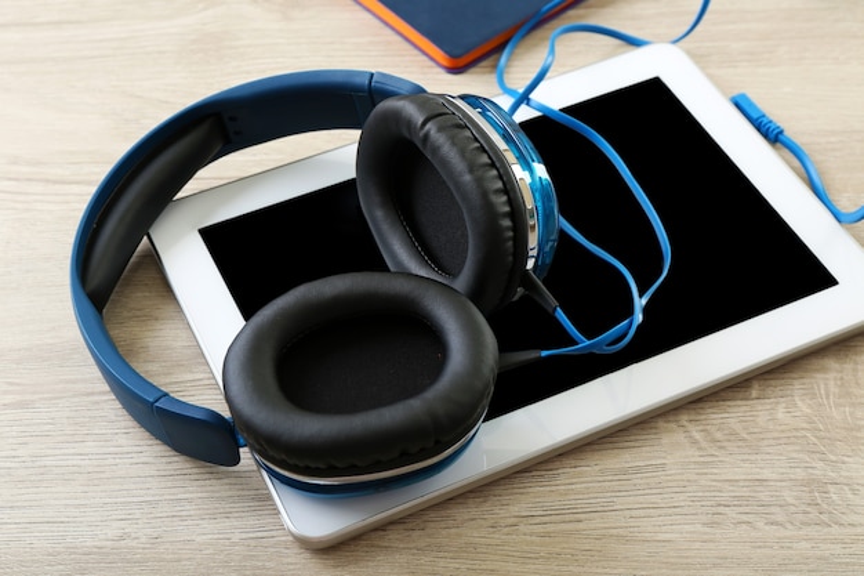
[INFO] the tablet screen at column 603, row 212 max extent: 20.5 cm
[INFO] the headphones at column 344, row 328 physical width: 15.0 cm
